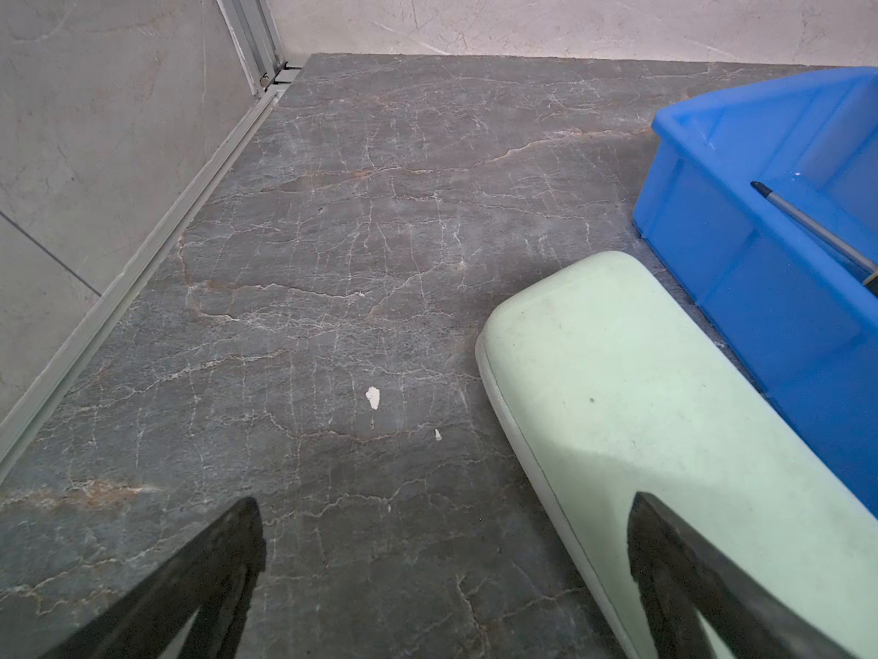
Operator: Is the gripper more to the left than the blue bin at column 857, row 145 is?
Robot: Yes
Operator: Which vertical adjustment, up or down in the camera picture, aims the jaws straight at the blue bin at column 857, row 145?
Robot: Up
Operator: Distance the end effector must still advance to come level with the blue bin at column 857, row 145? No need to be exact.
Robot: 6 in
